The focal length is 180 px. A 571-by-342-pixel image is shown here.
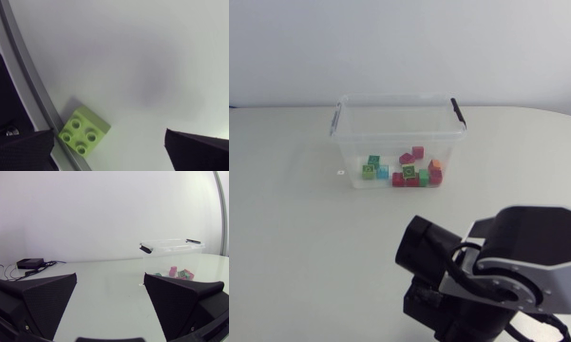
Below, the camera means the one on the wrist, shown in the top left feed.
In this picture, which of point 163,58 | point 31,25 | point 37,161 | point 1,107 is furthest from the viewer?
point 31,25

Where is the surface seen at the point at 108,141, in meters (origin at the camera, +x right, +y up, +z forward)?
(-0.006, -0.050, 0.159)

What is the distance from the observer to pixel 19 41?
16.2 centimetres

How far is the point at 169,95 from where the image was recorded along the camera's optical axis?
143 millimetres

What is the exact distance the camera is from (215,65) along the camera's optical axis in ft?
0.432

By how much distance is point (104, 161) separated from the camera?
0.162 meters

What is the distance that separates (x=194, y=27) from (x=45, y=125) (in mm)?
147

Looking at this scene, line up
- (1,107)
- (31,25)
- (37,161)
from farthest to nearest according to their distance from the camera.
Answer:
(31,25)
(1,107)
(37,161)

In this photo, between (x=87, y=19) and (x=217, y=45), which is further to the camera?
(x=87, y=19)

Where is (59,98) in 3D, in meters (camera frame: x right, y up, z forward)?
(-0.052, -0.013, 0.165)

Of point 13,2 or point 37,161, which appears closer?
point 37,161

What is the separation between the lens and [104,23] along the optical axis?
0.487 ft

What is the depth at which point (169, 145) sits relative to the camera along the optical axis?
98 millimetres

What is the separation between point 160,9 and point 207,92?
0.257ft

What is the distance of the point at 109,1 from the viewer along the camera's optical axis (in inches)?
5.71

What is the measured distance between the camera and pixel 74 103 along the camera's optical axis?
162 mm

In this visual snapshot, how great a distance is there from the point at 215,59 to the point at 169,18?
0.165ft

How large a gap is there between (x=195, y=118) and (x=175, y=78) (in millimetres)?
38

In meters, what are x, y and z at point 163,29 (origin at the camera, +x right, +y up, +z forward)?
(0.039, 0.045, 0.138)

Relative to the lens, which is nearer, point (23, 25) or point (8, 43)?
point (8, 43)

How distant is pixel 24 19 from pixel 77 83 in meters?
0.094

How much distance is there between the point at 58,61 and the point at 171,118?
0.366 ft

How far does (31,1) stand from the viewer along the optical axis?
0.162 m
